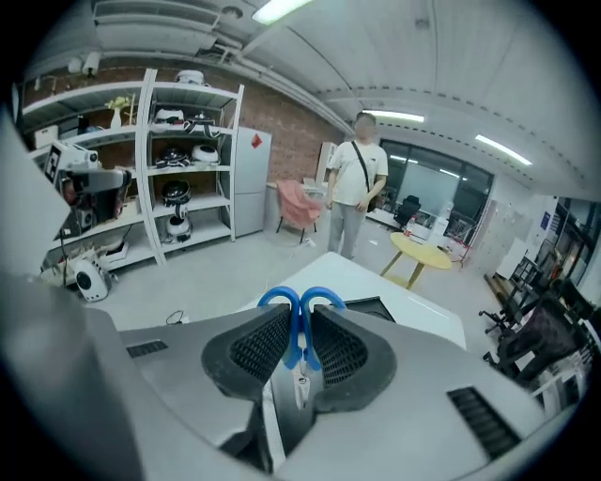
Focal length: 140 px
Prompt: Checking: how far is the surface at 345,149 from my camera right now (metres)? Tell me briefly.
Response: 1.22 m, roughly.

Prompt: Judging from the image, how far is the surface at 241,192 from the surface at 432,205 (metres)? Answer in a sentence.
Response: I'd say 4.82 m.

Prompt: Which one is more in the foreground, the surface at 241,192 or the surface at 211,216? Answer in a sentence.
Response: The surface at 241,192 is closest.

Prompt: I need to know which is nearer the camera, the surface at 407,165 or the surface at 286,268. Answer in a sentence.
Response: It looks like the surface at 286,268 is nearer.

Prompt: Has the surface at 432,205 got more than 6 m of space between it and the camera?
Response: no

